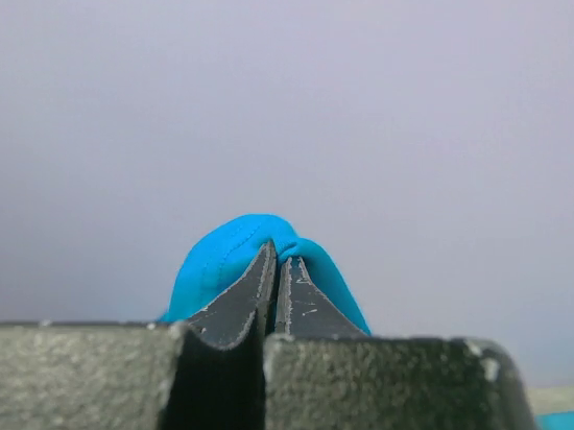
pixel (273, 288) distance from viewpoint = 10.7 cm
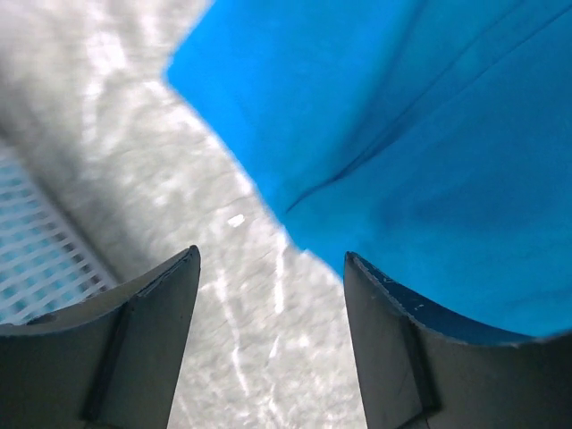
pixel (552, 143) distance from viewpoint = 12.6 cm
